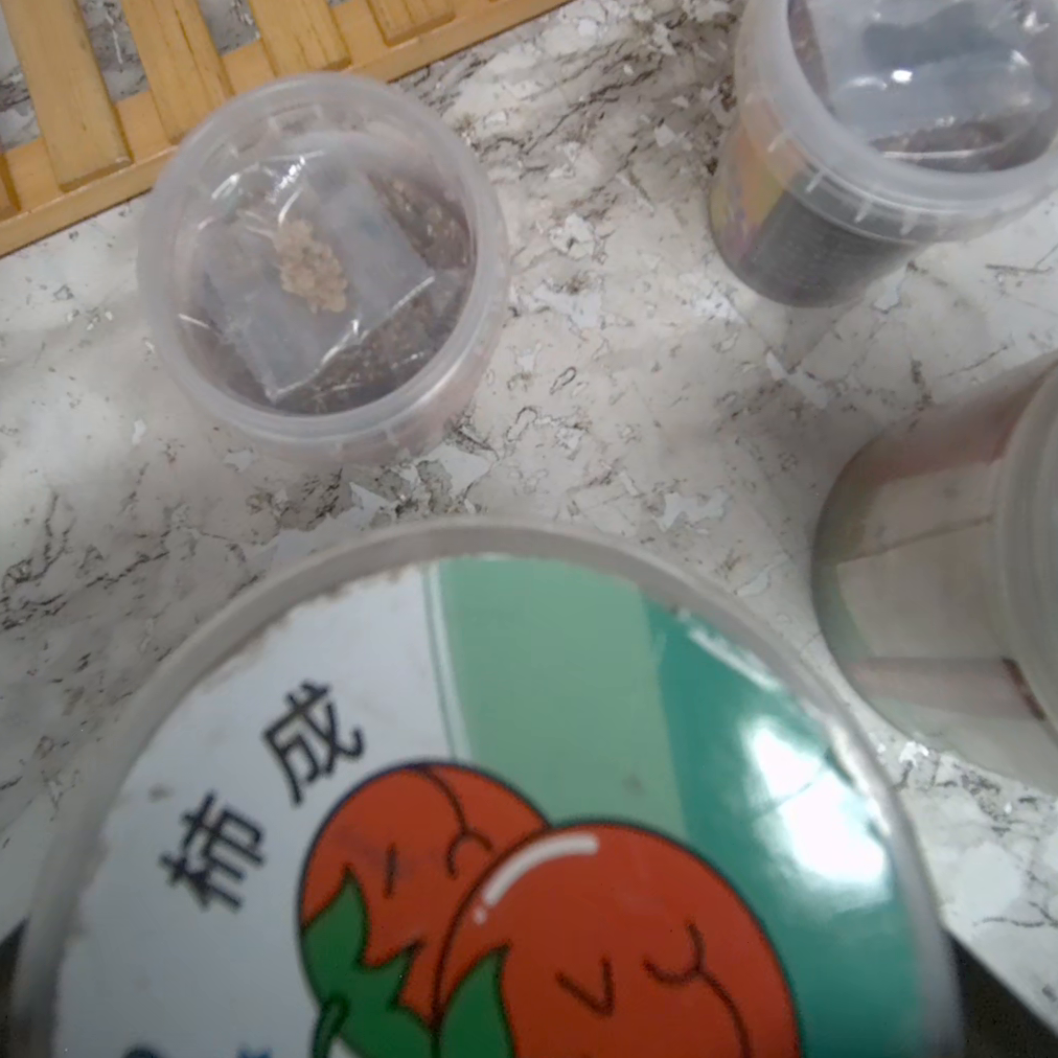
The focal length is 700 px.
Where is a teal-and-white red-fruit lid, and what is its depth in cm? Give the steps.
Location: (481, 822)
Opposite edges: (84, 801), (893, 801)
Apparent size = 893 - 84 = 809 px
Actual size ≈ 6.7 cm
Distance from the camera = focal length × actual size / apparent size = 700 × 6.7 / 809 = 5.8 cm
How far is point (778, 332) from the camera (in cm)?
19.3
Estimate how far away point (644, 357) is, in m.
0.19
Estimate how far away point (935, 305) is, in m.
0.19
